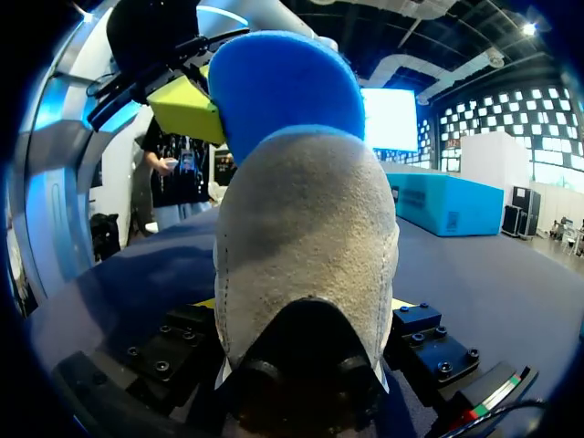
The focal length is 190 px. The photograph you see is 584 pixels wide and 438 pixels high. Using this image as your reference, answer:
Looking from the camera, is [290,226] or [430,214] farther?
[430,214]

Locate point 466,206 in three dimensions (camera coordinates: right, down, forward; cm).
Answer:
(39.5, -4.3, 34.4)

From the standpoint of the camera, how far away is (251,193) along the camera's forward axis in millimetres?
63

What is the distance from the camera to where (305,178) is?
0.061 m

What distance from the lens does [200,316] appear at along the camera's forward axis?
6.9cm

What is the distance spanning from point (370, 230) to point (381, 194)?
0.015m

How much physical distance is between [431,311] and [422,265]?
19.4cm

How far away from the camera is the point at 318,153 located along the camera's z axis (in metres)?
0.061

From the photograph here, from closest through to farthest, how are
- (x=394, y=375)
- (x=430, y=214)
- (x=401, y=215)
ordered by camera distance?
1. (x=394, y=375)
2. (x=430, y=214)
3. (x=401, y=215)

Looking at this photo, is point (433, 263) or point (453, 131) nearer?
point (433, 263)

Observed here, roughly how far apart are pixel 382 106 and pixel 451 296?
1.819 metres

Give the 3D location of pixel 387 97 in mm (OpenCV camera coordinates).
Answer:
(766, -1181, 1377)

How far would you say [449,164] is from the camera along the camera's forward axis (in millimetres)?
4503

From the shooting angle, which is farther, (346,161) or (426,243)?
(426,243)

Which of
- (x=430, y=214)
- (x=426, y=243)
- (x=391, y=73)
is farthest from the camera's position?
(x=391, y=73)

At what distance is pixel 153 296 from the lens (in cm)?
14.2

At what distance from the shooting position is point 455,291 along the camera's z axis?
0.161 meters

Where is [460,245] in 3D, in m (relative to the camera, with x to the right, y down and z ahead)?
(0.324, 0.045, 0.302)

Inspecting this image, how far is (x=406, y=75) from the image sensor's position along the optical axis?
3.382 m

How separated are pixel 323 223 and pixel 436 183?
1.453ft

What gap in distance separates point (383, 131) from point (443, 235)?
1.491 meters

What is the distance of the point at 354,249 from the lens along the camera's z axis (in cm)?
6.1

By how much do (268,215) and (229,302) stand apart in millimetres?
34
